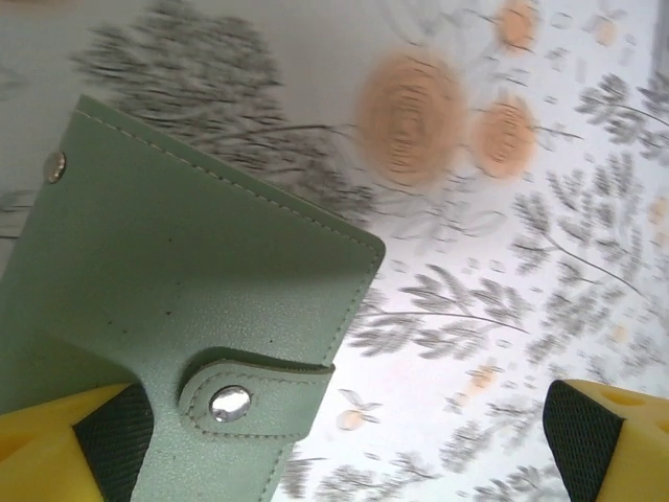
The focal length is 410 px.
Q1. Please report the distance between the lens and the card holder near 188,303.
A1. Around 84 millimetres.

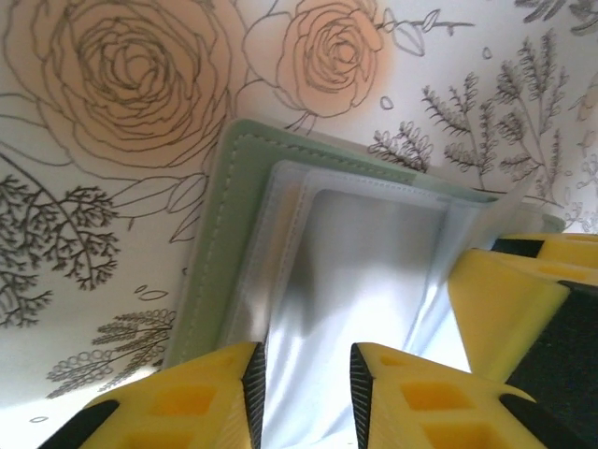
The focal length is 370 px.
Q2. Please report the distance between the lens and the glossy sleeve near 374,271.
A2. Around 106 millimetres.

